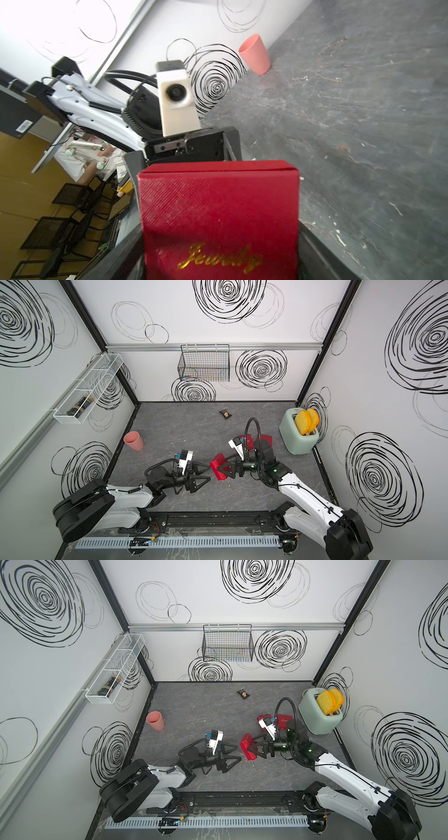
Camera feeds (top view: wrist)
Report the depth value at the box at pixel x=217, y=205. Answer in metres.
Depth: 0.078 m.
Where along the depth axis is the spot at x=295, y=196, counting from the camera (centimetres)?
Maybe 7.6 cm.
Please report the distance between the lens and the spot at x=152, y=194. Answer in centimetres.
Its depth is about 7.8 cm.
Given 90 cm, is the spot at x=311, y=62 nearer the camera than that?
yes
